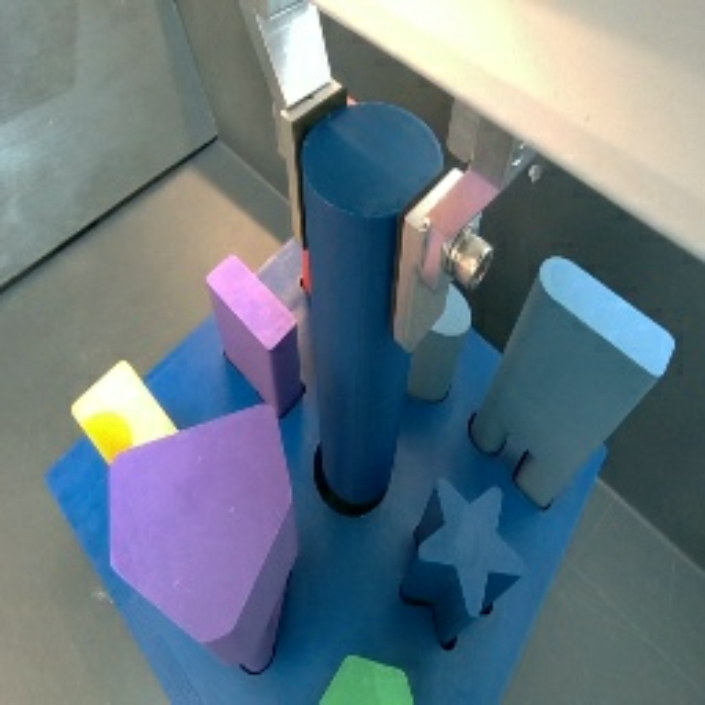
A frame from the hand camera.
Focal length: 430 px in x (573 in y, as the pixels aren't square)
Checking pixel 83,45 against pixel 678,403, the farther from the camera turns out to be pixel 83,45.
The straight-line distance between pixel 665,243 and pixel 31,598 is 390 millimetres.
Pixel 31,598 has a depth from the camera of 251 millimetres.
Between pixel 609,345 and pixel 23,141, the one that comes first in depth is pixel 609,345.
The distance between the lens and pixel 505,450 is 250 millimetres.
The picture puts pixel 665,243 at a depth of 230 millimetres.
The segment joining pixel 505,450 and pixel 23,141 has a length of 414 millimetres.
